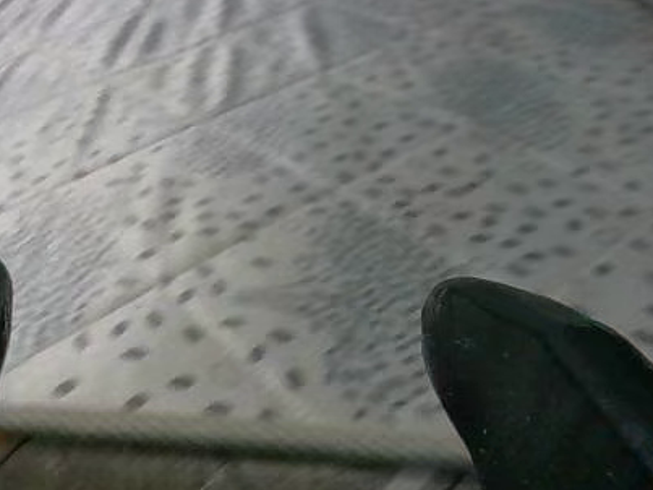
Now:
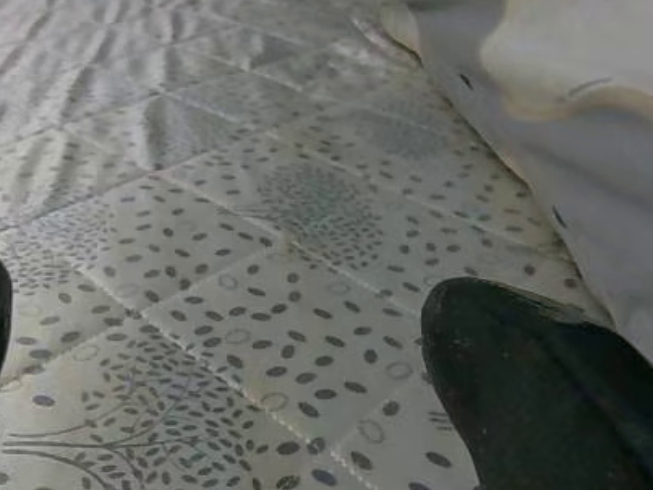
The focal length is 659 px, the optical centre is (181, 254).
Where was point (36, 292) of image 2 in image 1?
[233, 177]
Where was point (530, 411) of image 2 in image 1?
on the gripper
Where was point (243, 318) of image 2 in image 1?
[439, 194]
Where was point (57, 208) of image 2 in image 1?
[234, 107]
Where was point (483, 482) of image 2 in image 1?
on the gripper
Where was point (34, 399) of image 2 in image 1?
[253, 262]
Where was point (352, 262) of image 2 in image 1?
[541, 144]
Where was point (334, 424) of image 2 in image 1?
[541, 282]
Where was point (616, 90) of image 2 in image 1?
out of view
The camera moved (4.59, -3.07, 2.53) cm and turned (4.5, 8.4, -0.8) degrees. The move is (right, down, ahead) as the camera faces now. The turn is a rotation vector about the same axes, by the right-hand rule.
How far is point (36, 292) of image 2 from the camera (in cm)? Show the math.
Same point in image 1: (233, 177)
Lens distortion: small
Without the rotation = (233, 177) rotated by (-4.5, -8.4, 0.8) degrees = (137, 229)
Shift in x = 137 - 36 = 101 px
Pixels from centre = 137 - 181 = -44 px
Depth = (focal length * move right - pixels from centre * move ahead) / shift = (659 * 4.59 - (-44) * 2.53) / 101 = (3024.81 - (-111.32)) / 101 = 3136.13 / 101 = 31.1 cm
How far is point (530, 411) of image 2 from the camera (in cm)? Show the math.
Same point in image 1: it moves with the camera, so can't triangulate
Estimated depth ≈ 7.5 cm
